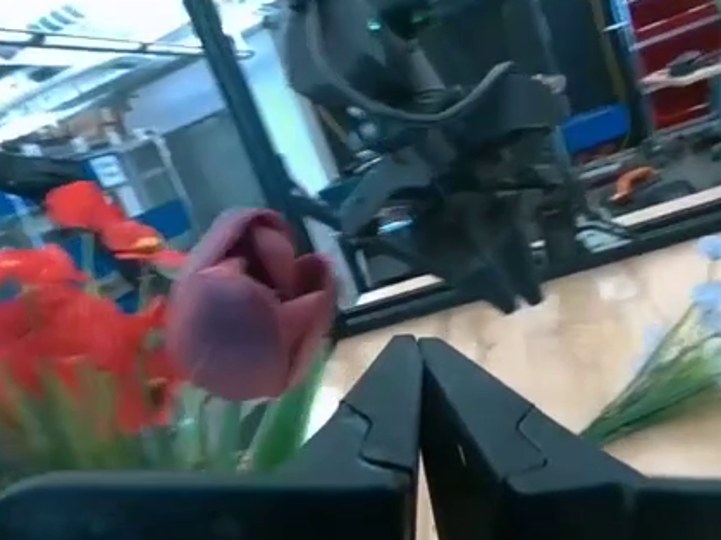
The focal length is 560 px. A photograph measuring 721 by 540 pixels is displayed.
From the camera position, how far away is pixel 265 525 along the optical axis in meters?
0.036

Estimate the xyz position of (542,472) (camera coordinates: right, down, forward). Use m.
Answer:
(0.019, 0.021, 0.059)

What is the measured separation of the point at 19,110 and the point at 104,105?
632 mm

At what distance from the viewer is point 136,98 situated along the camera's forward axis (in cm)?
476.6

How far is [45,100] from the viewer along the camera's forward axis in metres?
4.526

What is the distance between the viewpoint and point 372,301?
0.927 meters

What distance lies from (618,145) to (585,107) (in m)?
0.478

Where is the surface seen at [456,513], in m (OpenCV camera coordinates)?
(0.013, 0.033, 0.076)

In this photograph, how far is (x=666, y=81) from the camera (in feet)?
9.774

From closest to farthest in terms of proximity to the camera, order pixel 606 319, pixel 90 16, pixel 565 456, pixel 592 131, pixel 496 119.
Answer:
pixel 565 456
pixel 496 119
pixel 606 319
pixel 592 131
pixel 90 16

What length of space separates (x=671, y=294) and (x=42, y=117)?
16.570 ft

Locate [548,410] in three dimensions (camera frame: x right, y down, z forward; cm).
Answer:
(17.2, 12.8, 50.9)

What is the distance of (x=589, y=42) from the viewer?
3.842m

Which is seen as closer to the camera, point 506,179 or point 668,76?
point 506,179

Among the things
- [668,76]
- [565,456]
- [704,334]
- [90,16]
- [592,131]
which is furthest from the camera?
[90,16]

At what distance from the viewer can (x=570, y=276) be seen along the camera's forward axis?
773mm

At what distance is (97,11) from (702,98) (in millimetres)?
4425

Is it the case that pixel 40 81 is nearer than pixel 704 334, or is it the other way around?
pixel 704 334

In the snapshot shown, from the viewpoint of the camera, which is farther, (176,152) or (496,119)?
(176,152)

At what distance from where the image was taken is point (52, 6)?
165.35 inches

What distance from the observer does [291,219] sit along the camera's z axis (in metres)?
0.825

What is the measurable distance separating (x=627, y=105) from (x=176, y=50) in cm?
364.7

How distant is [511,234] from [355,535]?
0.354 metres
